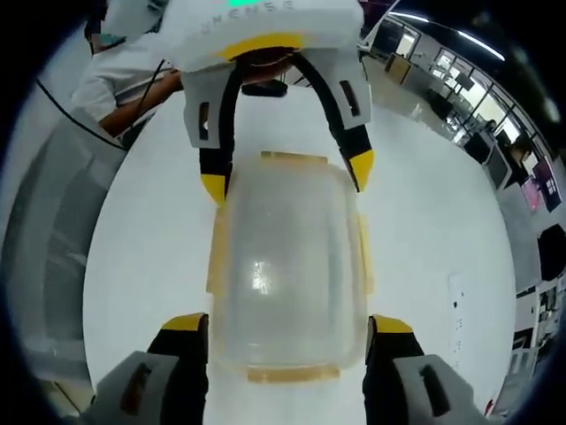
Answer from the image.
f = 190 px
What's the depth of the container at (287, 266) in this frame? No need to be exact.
16 centimeters
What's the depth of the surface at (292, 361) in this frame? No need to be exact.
12 centimeters
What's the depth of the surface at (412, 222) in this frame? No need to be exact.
23 centimeters
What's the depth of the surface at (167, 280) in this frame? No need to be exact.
17 centimeters
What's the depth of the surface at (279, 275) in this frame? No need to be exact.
15 centimeters
